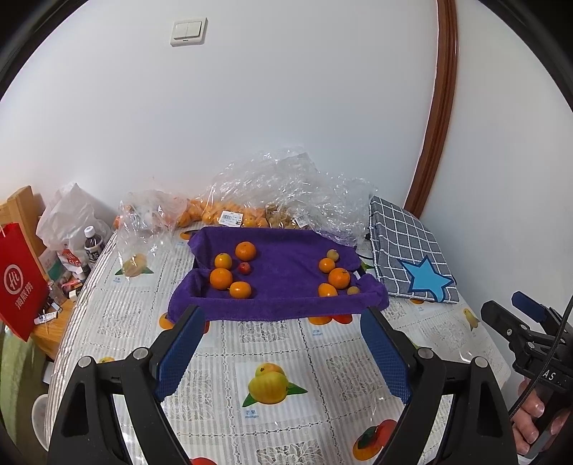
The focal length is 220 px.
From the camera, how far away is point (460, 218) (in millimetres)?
536

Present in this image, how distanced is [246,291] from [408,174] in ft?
2.309

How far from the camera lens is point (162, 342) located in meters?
0.076

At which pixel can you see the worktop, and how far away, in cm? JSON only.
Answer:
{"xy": [271, 343], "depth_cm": 31.2}

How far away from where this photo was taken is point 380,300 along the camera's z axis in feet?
1.240

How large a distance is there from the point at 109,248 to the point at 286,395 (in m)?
0.488

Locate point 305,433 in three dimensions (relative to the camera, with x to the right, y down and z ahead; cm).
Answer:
(2.7, 23.1, 20.1)

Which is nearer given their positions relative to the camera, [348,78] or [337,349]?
[337,349]

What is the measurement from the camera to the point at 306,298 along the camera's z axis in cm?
34.6

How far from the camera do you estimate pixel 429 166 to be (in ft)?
2.050

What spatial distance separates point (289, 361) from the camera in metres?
0.291

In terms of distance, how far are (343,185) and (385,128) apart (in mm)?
295

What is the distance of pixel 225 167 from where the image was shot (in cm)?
56.8

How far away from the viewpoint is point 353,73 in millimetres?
456

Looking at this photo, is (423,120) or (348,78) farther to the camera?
(423,120)

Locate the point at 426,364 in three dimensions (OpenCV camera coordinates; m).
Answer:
(0.055, 0.045, 0.063)

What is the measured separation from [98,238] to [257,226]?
43.4cm

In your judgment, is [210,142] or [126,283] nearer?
[126,283]
